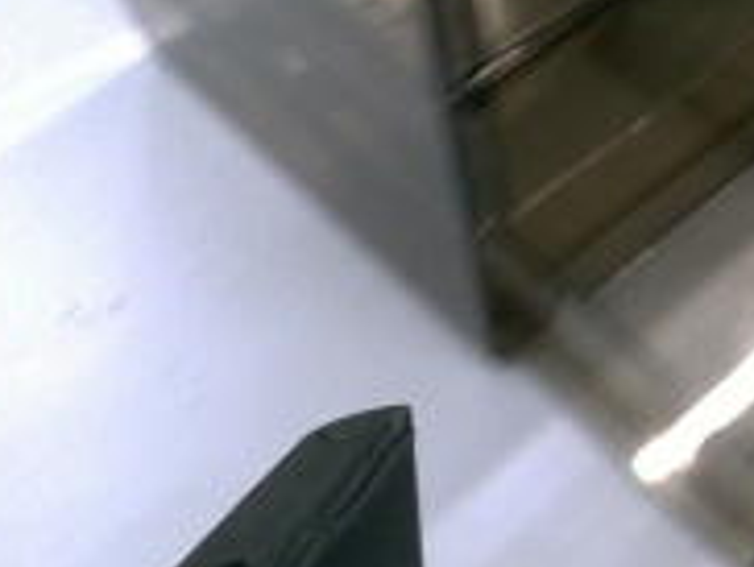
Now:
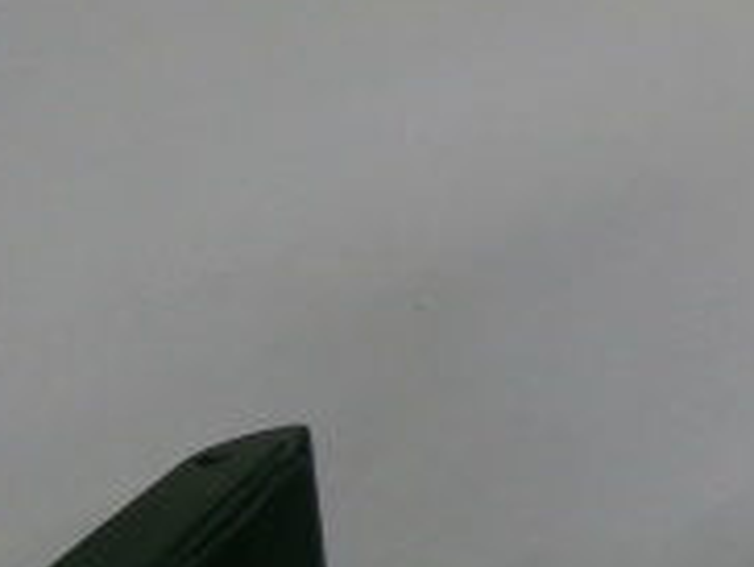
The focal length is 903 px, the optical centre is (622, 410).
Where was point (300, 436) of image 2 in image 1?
on the gripper
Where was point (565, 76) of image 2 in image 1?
out of view
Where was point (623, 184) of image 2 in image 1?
out of view
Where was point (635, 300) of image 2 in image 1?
out of view
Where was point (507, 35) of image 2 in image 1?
out of view
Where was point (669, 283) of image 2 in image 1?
out of view
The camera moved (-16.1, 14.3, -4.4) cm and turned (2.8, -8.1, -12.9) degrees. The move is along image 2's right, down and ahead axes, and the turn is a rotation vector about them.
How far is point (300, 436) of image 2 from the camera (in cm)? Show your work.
Same point in image 1: it moves with the camera, so can't triangulate
Depth ≈ 8.7 cm
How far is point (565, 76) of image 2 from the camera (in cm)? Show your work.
Same point in image 1: out of view, so can't triangulate
Depth ≈ 18.3 cm
